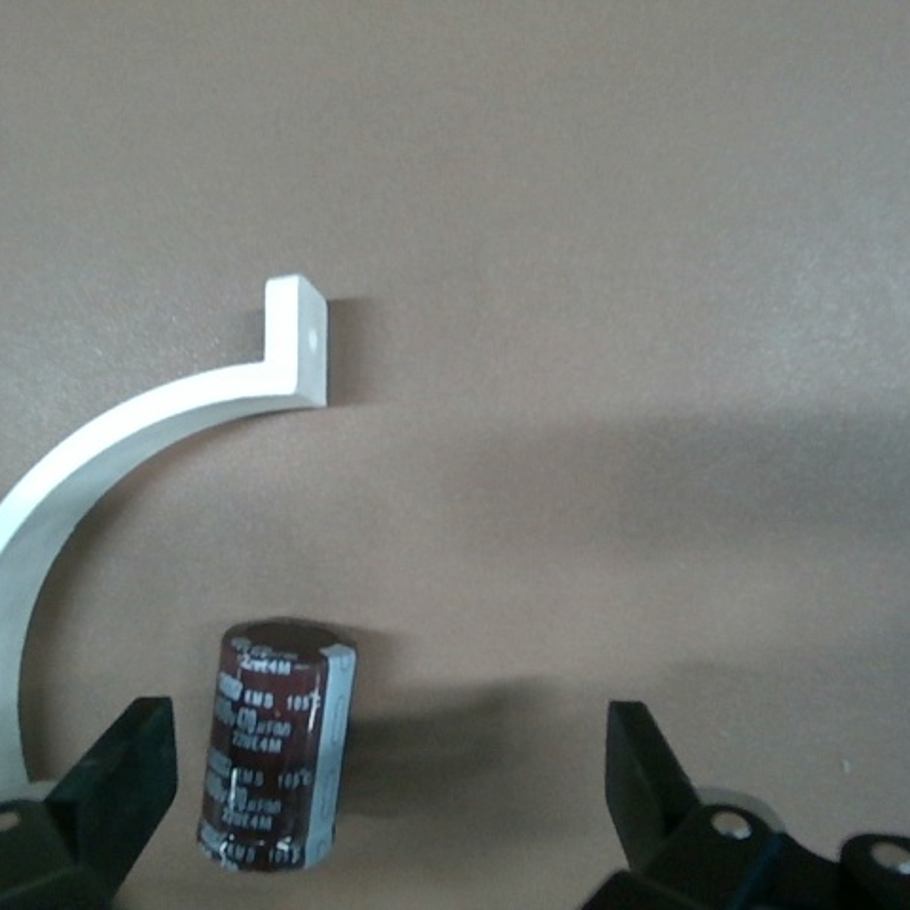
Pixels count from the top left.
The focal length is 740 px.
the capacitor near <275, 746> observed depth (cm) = 15
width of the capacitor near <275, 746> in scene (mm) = 28
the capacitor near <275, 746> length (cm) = 5
